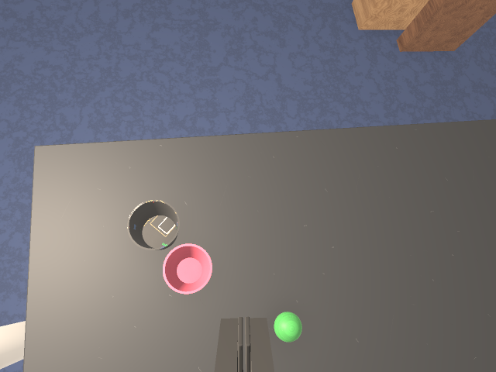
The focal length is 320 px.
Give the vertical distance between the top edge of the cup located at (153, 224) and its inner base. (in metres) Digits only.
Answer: 0.070
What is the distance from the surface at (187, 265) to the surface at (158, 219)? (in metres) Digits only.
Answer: 0.089
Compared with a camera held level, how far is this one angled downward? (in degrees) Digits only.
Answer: 71
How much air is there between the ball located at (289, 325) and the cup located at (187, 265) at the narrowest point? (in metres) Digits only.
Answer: 0.127
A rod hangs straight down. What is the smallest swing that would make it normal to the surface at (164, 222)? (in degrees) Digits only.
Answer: 1
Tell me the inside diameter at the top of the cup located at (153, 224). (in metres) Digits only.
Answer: 0.068
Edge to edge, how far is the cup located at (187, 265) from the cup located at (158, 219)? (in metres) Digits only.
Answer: 0.013
